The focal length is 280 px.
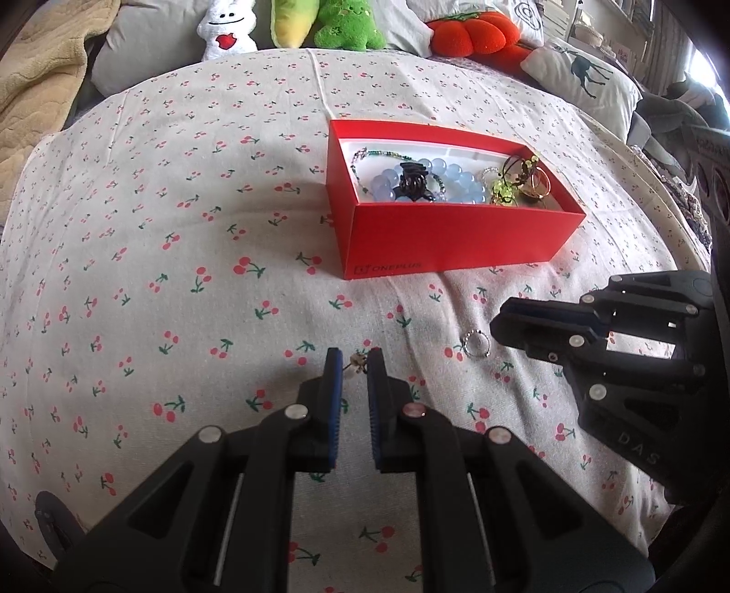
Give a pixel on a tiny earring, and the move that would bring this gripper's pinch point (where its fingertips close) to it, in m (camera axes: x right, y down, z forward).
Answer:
(356, 361), offset (0.002, 0.002, 0.004)

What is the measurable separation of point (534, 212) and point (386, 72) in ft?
1.075

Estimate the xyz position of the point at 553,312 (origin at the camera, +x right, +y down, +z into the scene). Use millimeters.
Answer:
(94, 12, 107)

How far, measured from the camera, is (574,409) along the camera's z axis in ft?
0.401

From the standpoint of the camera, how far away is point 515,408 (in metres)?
0.125

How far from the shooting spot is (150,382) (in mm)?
111

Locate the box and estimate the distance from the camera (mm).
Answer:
(450, 237), 146 mm

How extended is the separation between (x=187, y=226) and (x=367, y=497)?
0.191 m

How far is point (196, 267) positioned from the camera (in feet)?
0.483

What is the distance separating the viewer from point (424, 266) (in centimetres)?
16.6

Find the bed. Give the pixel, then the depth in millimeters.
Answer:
[137, 256], 148 millimeters

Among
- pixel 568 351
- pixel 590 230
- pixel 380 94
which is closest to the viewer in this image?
pixel 568 351

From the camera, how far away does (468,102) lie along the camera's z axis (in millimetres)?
339

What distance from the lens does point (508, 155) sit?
200mm

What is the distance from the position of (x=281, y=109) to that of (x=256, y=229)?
0.202 meters

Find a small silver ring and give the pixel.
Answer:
[476, 343]

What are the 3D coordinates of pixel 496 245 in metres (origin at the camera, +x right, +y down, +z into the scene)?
(0.091, -0.026, 0.160)

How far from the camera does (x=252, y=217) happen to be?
0.565ft

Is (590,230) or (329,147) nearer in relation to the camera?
(329,147)

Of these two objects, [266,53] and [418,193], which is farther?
[266,53]

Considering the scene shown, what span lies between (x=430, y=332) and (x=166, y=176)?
0.809 ft
